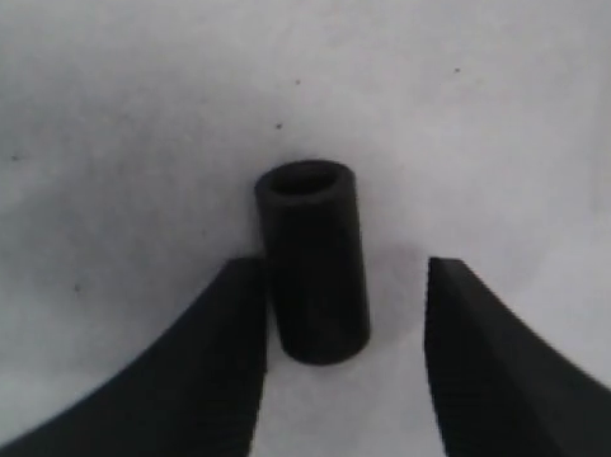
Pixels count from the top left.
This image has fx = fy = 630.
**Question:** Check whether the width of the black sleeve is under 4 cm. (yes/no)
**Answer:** Yes.

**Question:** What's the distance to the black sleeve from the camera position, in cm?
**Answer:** 10.8

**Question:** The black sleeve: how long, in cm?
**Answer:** 3.8

